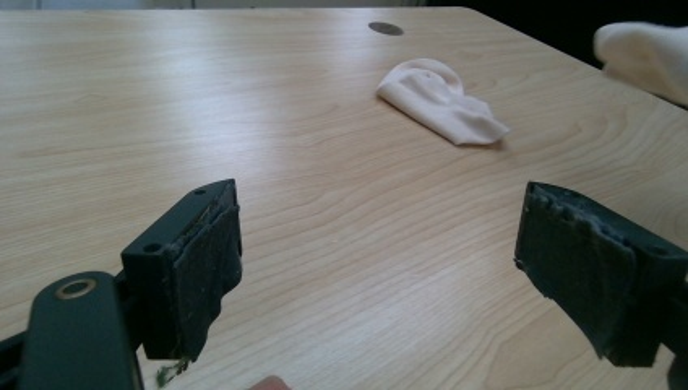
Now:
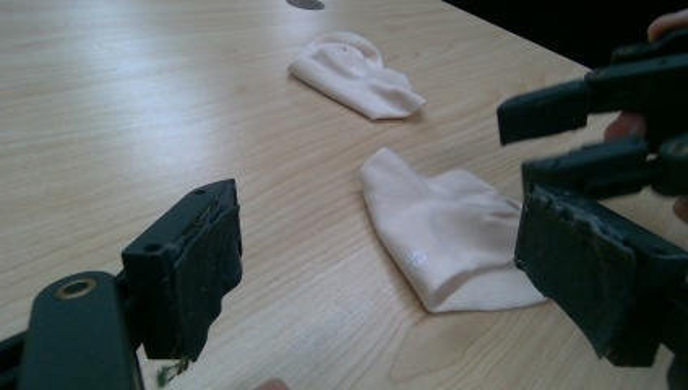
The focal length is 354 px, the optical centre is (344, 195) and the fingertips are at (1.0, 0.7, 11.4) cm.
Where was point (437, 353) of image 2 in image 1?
[530, 370]
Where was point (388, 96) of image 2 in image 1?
[472, 123]
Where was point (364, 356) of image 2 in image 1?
[461, 364]
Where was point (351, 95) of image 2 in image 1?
[436, 119]
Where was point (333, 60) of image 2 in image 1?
[420, 86]
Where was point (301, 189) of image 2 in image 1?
[394, 204]
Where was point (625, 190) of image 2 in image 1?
out of view
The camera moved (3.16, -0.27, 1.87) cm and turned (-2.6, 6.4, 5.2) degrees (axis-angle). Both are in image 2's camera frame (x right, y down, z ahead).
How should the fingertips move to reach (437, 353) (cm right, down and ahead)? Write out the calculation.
Same point in image 1: (530, 370)
Lens distortion: small
With the camera's turn undone = (530, 370) rotated by (2.6, -6.4, -5.2) degrees = (492, 328)
Parallax in x = 492 - 437 = 55 px
Pixels from centre = 492 - 344 = 148 px
Depth = (focal length * move right - pixels from centre * move ahead) / parallax = (354 * 3.16 - 148 * 1.87) / 55 = (1118.64 - 276.76) / 55 = 841.88 / 55 = 15.3 cm
Right of the camera = (x - centre x) * depth / focal length = (437 - 344) * 15.3 / 354 = 4.0 cm
Down from the camera = (y - centre y) * depth / focal length = (353 - 195) * 15.3 / 354 = 6.8 cm
Offset = (right, down, depth) - fingertips = (4.0, 6.8, 15.3) - (1.0, 0.7, 11.4) = (3.0, 6.1, 3.9) cm
Would closing now pinch that exact spot? no
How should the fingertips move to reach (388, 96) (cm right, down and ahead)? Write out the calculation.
Same point in image 1: (472, 123)
Lens distortion: small
With the camera's turn undone = (472, 123) rotated by (2.6, -6.4, -5.2) degrees = (423, 99)
Parallax in x = 423 - 388 = 35 px
Pixels from centre = 423 - 344 = 79 px
Depth = (focal length * move right - pixels from centre * move ahead) / parallax = (354 * 3.16 - 79 * 1.87) / 35 = (1118.64 - 147.73) / 35 = 970.91 / 35 = 27.7 cm
Right of the camera = (x - centre x) * depth / focal length = (388 - 344) * 27.7 / 354 = 3.4 cm
Down from the camera = (y - centre y) * depth / focal length = (96 - 195) * 27.7 / 354 = -7.7 cm
Offset = (right, down, depth) - fingertips = (3.4, -7.7, 27.7) - (1.0, 0.7, 11.4) = (2.4, -8.4, 16.3) cm
Would closing now pinch that exact spot? no
